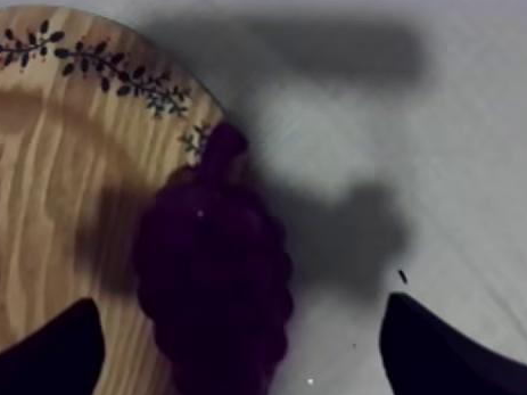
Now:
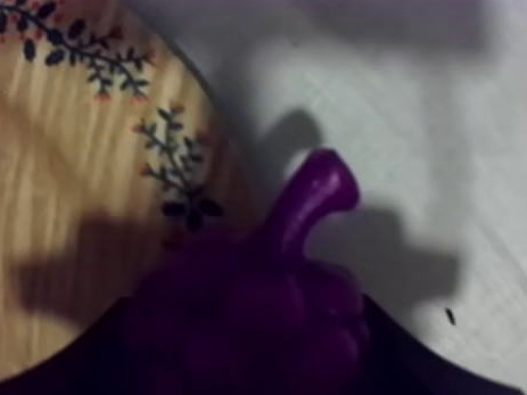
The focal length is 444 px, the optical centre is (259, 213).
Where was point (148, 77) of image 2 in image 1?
[187, 105]
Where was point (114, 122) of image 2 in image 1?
[165, 134]
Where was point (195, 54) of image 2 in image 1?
[217, 91]
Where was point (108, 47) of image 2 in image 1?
[161, 85]
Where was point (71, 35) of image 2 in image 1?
[135, 76]
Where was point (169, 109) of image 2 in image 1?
[201, 126]
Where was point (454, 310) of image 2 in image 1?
[405, 272]
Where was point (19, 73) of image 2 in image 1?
[97, 100]
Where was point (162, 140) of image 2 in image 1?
[196, 146]
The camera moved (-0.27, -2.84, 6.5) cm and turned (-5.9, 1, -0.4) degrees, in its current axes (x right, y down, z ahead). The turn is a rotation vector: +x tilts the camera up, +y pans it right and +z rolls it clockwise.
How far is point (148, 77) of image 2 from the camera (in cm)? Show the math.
Same point in image 1: (187, 105)
Lens distortion: too large to triangulate
Estimated depth ≈ 12.2 cm
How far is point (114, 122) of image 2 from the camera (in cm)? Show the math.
Same point in image 1: (165, 134)
Lens distortion: too large to triangulate
Estimated depth ≈ 12.5 cm
